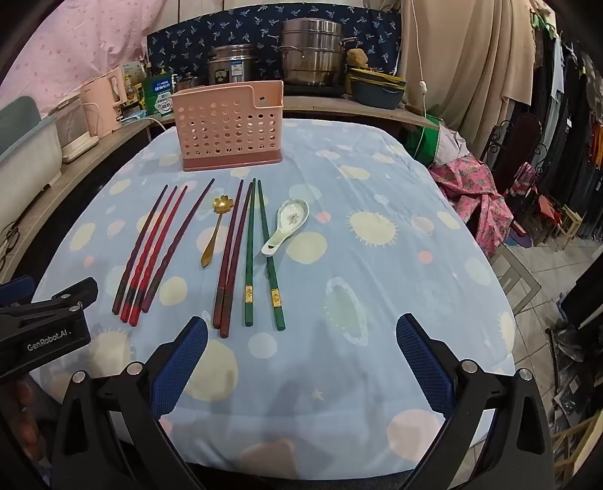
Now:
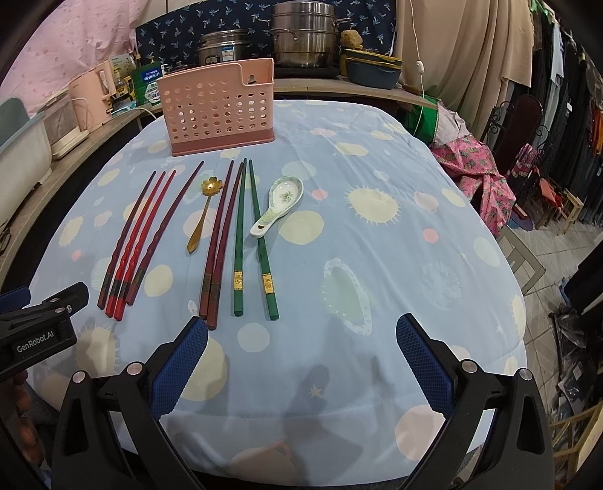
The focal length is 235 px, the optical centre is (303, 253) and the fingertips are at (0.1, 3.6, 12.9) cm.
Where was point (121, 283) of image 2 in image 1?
[136, 291]
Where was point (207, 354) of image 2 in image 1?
[215, 357]
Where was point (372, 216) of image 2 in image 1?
[371, 238]
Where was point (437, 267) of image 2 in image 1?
[430, 285]
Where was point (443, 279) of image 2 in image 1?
[434, 297]
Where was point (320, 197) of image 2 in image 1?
[324, 219]
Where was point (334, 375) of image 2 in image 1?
[333, 380]
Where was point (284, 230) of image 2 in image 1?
[290, 249]
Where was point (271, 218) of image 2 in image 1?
[280, 238]
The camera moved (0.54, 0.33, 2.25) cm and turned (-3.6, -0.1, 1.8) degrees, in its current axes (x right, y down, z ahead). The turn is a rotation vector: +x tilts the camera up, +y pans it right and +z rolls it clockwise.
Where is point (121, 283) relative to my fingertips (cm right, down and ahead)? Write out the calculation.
Same point in image 1: (136, 291)
Lens distortion: too large to triangulate
Estimated depth ≈ 18.3 cm
Right of the camera ≈ -18.4 cm
Down from the camera ≈ 3.0 cm
Offset = (right, down, depth) - fingertips = (-18.4, 3.0, 18.3) - (0.1, 3.6, 12.9) = (-18.5, -0.6, 5.4) cm
Would closing now pinch that exact spot? no
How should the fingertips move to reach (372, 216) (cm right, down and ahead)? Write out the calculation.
Same point in image 1: (371, 238)
Lens distortion: small
Corrected for the turn = (371, 238) rotated by (3.6, 0.1, -1.8) degrees = (371, 221)
Disparity in y = 221 - 216 = 5 px, too small to triangulate
Estimated depth ≈ 24.9 cm
Right of the camera ≈ 7.6 cm
Down from the camera ≈ -4.1 cm
Offset = (right, down, depth) - fingertips = (7.6, -4.1, 24.9) - (0.1, 3.6, 12.9) = (7.5, -7.7, 12.0) cm
Would closing now pinch that exact spot? no
